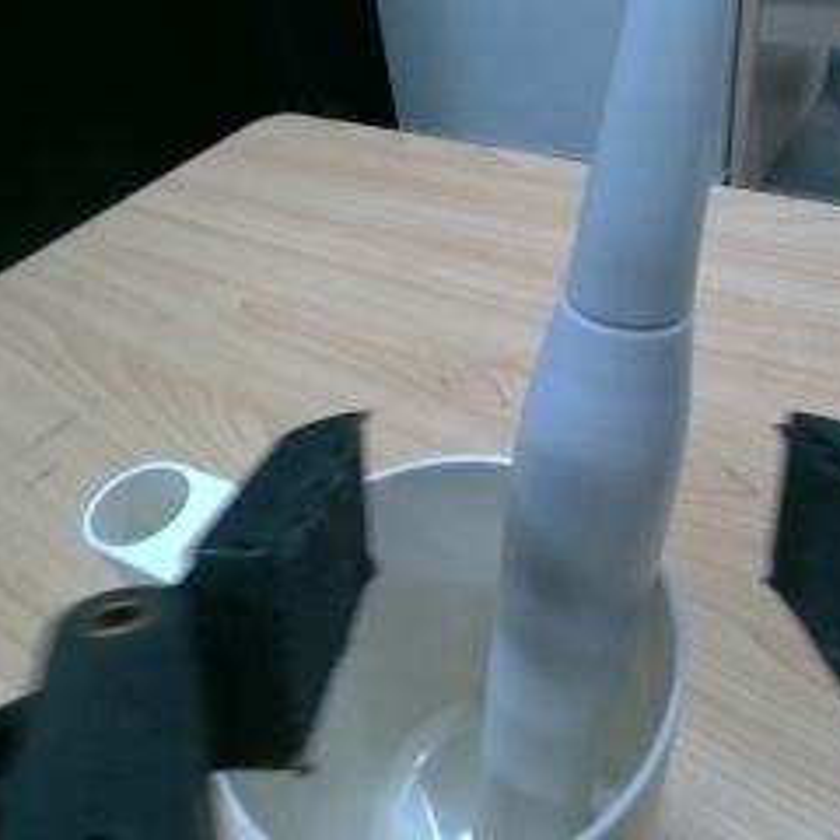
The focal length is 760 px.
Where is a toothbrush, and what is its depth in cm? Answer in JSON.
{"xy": [600, 442], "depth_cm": 10.3}
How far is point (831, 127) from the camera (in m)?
1.654
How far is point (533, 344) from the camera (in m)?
0.320
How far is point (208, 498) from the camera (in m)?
0.145
